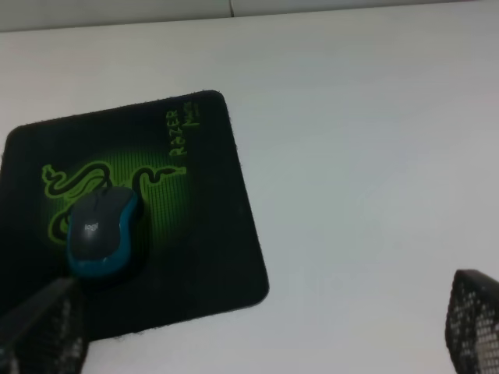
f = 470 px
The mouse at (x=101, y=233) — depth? Approximately 39.3 centimetres.
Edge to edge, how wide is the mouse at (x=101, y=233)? 5.3 centimetres wide.
